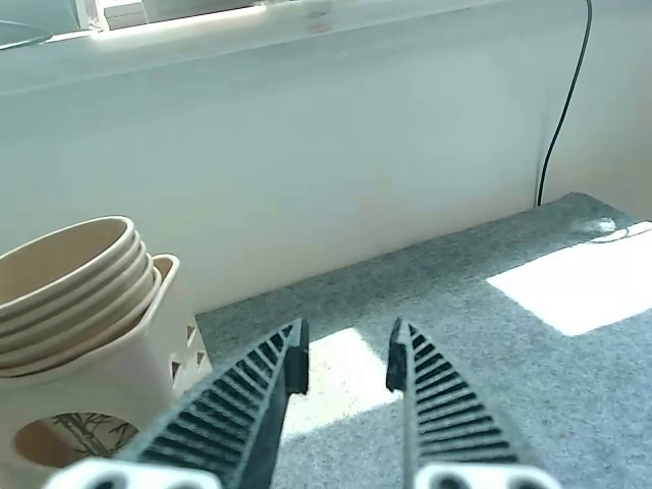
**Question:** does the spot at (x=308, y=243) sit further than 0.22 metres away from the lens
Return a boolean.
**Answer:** True

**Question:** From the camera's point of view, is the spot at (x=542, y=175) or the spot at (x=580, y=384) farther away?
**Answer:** I'd go with the spot at (x=542, y=175).

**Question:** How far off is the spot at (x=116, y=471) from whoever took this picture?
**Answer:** It's 0.071 metres away.

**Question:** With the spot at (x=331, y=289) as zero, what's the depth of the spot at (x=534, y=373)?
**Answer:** Estimated -0.154 metres.

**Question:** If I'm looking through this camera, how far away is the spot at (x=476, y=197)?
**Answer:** The depth is 0.547 metres.

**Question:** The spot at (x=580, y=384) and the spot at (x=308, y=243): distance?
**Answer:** My estimate is 0.288 metres.

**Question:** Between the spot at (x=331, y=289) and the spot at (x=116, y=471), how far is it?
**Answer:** 0.414 metres or so.

